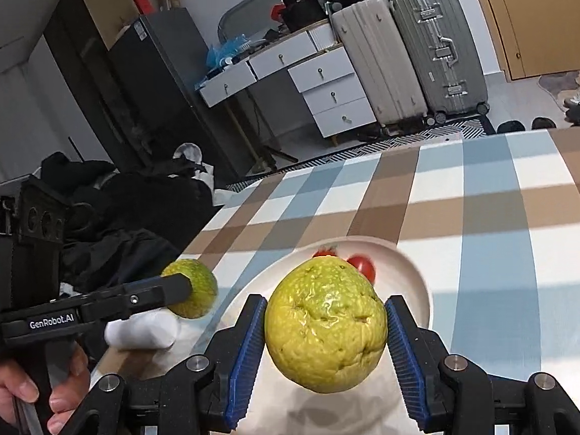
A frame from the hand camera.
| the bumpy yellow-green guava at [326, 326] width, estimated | 0.048 meters |
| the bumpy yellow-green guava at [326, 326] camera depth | 0.098 meters |
